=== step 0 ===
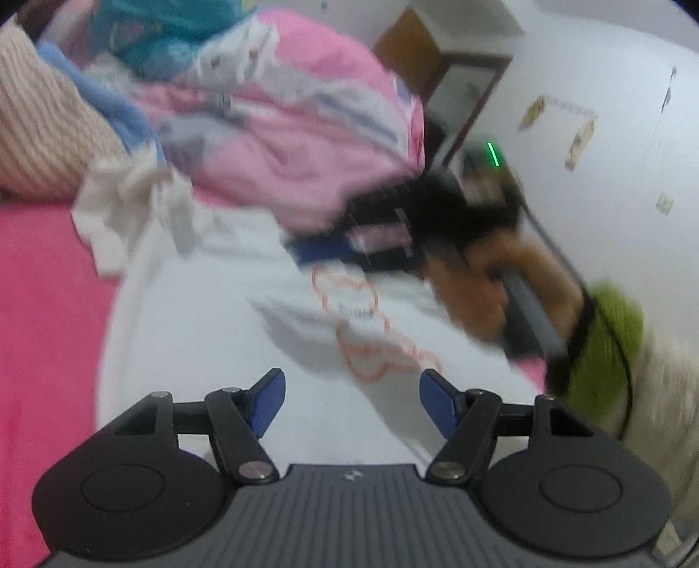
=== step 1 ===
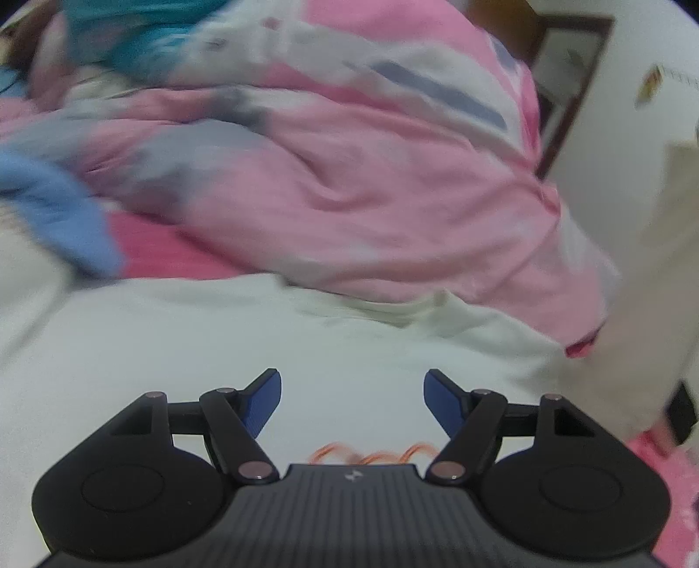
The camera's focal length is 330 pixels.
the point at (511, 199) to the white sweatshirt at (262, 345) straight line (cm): 36.0
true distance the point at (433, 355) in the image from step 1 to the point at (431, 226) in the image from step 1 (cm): 14.6
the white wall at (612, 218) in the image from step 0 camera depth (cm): 125.6
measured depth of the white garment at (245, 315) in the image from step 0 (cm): 25.9
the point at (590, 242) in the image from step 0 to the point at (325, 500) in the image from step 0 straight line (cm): 183.6
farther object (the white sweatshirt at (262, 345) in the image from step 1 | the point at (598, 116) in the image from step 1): point at (598, 116) in the image from step 1
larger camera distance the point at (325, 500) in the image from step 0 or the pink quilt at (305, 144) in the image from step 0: pink quilt at (305, 144) in the image from step 0
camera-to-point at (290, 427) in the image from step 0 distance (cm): 18.4
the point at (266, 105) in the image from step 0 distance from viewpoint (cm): 60.2
